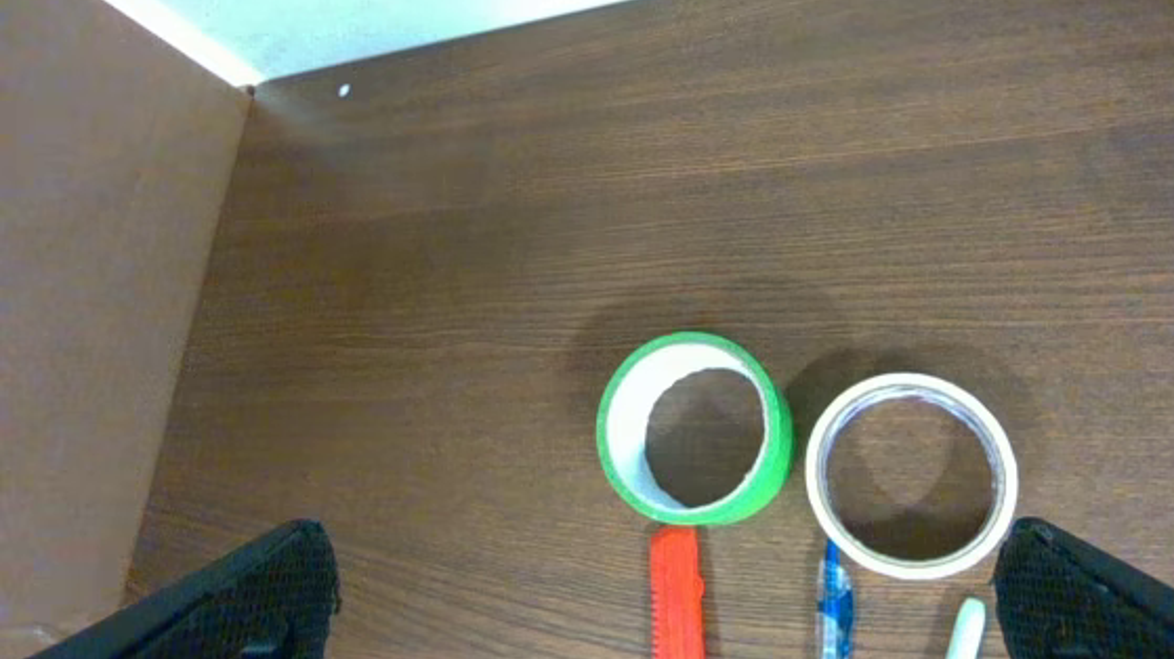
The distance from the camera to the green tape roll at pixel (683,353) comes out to 35 cm.
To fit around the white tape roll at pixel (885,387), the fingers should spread 9 cm.
